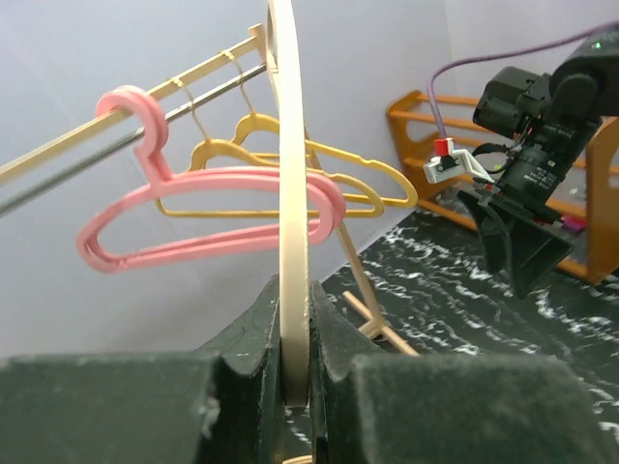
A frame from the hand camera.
Depth of the spot at pixel (x=30, y=349) from the viewer, in centimetres? Round it.
Roughly 72 centimetres.
Please identify which of the spot at pixel (x=555, y=239) and the spot at pixel (x=405, y=347) is nearest the camera.
the spot at pixel (x=555, y=239)
What's the depth of the spot at pixel (x=18, y=171) in this frame, in centimetres? Round it.
Roughly 38 centimetres.
Estimate the camera's range to the spot at pixel (x=162, y=300). (in centimetres) Round it.
Roughly 81 centimetres from the viewpoint.
Is the spot at pixel (x=480, y=249) in excess of 190 centimetres from the lens? (yes/no)
no
What's the distance to the spot at pixel (x=133, y=330) from the camera position, in centimetres? Round it.
Estimated at 80 centimetres.
Tell me how far it is between the spot at pixel (x=18, y=171) and the spot at pixel (x=133, y=330). (in centimetres) Round it.
Somewhere around 50 centimetres.
